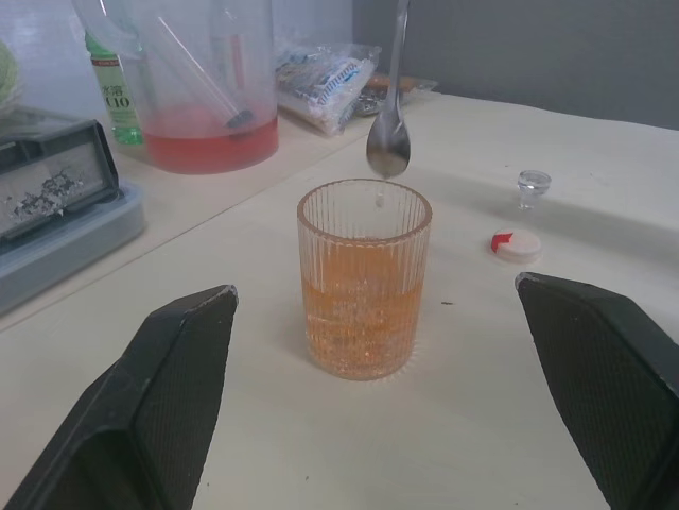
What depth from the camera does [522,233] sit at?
339 millimetres

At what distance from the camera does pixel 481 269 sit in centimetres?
31.0

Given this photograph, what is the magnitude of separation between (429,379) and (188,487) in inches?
6.93

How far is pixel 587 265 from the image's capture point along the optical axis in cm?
31.2

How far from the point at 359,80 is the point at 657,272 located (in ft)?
1.31

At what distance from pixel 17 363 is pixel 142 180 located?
256 millimetres

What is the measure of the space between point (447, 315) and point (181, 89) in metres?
0.34

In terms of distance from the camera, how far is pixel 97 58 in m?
0.47

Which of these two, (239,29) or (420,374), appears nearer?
(420,374)

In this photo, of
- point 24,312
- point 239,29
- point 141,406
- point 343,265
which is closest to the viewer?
point 141,406

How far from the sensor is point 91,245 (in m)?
0.31

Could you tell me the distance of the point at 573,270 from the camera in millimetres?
308

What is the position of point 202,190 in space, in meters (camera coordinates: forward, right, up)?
(0.426, -0.145, 0.063)

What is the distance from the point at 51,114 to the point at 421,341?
33.6 cm

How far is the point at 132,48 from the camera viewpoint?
1.247ft

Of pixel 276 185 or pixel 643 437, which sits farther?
pixel 276 185

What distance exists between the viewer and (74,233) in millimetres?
298

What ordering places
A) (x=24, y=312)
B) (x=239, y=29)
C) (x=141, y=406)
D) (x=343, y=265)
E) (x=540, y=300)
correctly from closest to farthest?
(x=141, y=406), (x=540, y=300), (x=343, y=265), (x=24, y=312), (x=239, y=29)

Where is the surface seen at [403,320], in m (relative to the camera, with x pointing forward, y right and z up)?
(0.217, 0.032, -0.036)

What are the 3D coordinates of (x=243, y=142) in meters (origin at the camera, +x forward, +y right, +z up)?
(0.459, -0.110, 0.120)

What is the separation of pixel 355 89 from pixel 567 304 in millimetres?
517

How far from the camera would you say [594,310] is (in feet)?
0.24

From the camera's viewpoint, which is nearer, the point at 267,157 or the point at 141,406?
the point at 141,406
